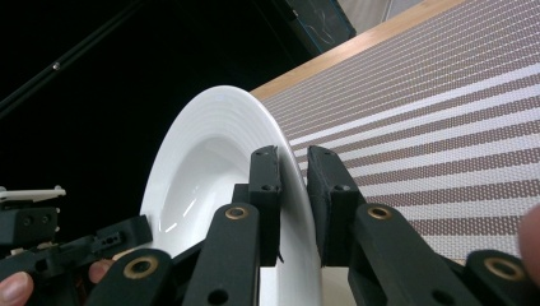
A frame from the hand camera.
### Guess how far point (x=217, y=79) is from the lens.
1463 millimetres

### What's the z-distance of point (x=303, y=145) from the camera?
338 millimetres

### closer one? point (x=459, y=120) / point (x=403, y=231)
point (x=403, y=231)

